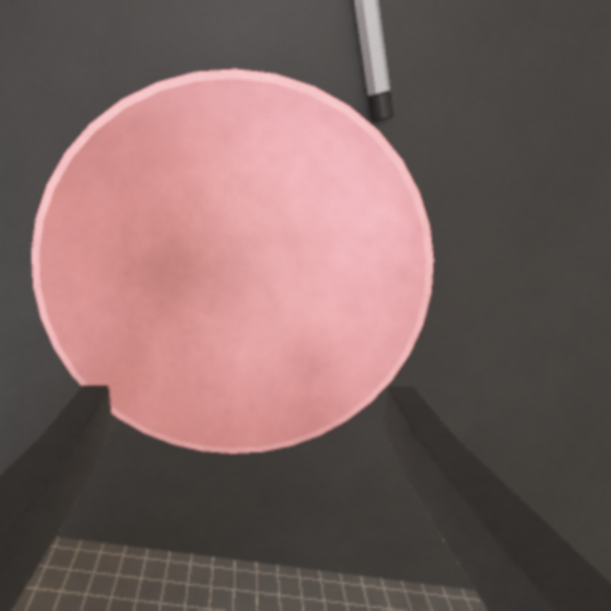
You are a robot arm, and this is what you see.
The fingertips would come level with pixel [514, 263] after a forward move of 140 mm.
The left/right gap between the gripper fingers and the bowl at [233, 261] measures 7 mm left.
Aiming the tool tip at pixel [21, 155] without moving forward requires 109 mm left and 56 mm up.
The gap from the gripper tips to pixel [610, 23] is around 242 mm.
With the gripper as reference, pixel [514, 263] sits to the right.
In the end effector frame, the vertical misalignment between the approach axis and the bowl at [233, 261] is 3 mm up.
